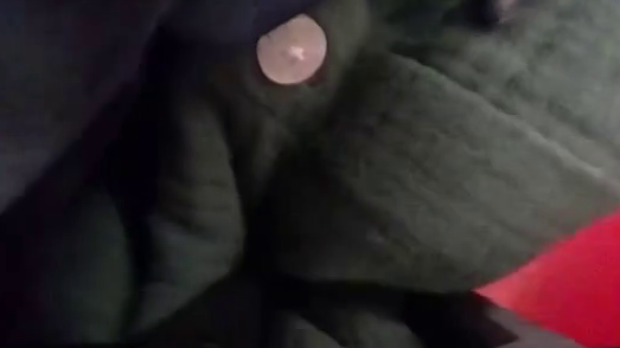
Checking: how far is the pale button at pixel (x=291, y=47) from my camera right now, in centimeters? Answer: approx. 7.9 centimeters
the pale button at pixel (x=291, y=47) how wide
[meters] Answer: approx. 0.015 meters
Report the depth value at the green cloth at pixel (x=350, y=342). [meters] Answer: approx. 0.075 meters
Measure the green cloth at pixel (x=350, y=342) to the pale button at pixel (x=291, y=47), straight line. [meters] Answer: approx. 0.061 meters
